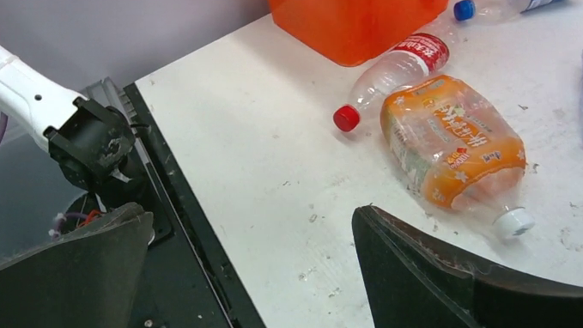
Prompt: Fingertips to the red cap: how far? Tell me briefly.
Response: 35.3 centimeters, roughly.

